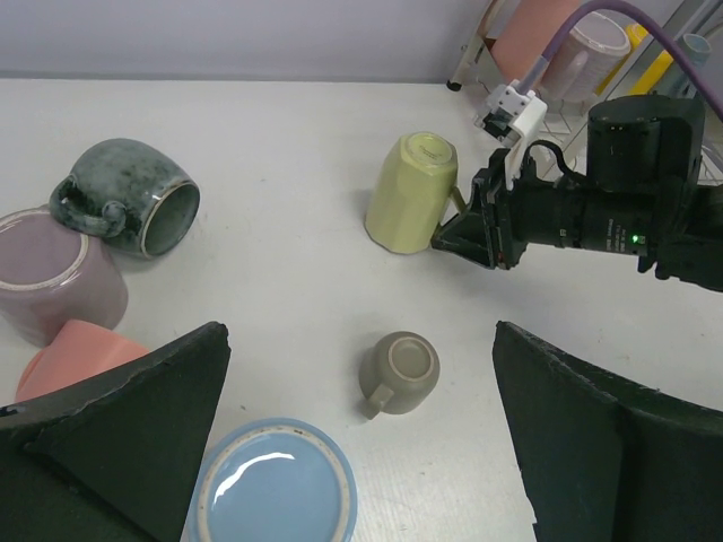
- please estimate depth for the point at (x=79, y=300)
No need to be exact. Reply in plain English.
- About 325 millimetres.
- Quick one: depth of the point at (x=315, y=183)? No need to be exact. Reply in plain English.
- Estimated at 519 millimetres.
- What's the depth to the point at (x=620, y=177)? No need to be exact. Reply in plain English.
- Looks like 317 millimetres.
- How much more remote from the camera is the point at (x=93, y=332) than the point at (x=127, y=375)? No need to be exact. Reply in plain English.
- Looks like 202 millimetres.
